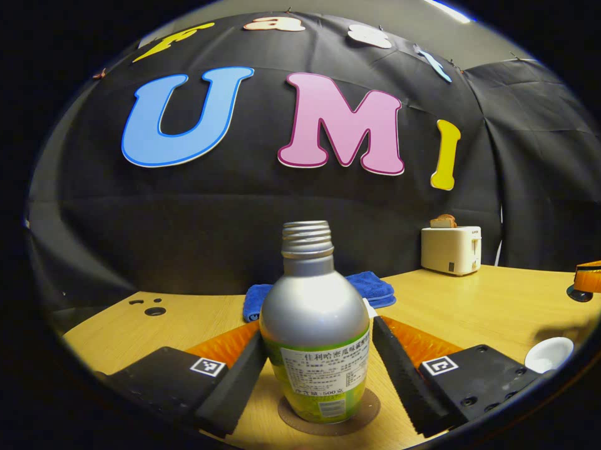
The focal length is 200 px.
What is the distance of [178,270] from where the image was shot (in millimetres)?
411

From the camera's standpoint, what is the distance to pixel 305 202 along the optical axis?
1.586 feet

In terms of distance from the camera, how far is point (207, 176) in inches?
16.94

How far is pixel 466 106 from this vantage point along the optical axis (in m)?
0.404

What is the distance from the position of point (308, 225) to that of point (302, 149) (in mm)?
407

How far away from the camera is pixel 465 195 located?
485 mm

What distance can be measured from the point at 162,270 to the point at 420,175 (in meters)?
0.782

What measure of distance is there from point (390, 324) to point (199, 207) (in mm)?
461

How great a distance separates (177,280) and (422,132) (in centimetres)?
83.8

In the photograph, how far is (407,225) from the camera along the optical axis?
52.4 cm

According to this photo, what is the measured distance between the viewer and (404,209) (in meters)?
0.528

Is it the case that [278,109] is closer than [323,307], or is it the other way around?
[323,307]

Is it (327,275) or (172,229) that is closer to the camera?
(327,275)

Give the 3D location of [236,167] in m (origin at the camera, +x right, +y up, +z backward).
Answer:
(-0.155, 0.155, -0.441)

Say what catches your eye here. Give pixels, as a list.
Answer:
- round brown coaster (361, 415)
- dish (549, 355)
- silver water bottle (317, 325)

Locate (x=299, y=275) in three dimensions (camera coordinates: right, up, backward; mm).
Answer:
(-1, -31, -104)

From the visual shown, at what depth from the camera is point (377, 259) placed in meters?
0.505
